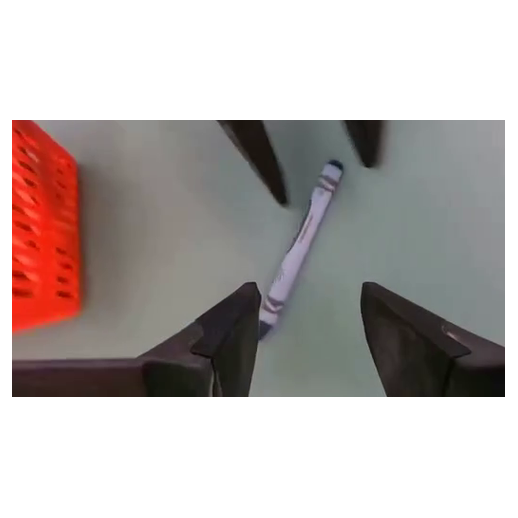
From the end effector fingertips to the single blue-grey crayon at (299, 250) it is 40 millimetres.
